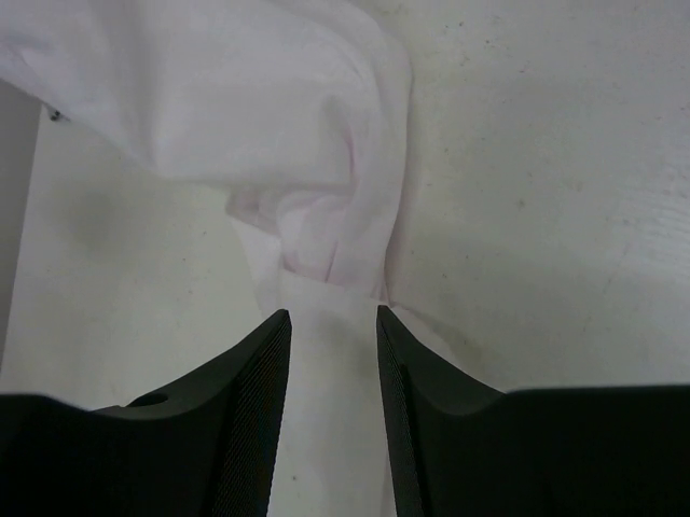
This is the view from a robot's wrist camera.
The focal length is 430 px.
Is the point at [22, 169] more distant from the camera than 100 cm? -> no
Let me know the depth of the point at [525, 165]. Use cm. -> 16.5 cm
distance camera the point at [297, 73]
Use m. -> 0.201 m
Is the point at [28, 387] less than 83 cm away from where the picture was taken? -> yes
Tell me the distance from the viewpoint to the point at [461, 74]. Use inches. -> 7.1 in
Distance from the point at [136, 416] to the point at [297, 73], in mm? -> 181 mm
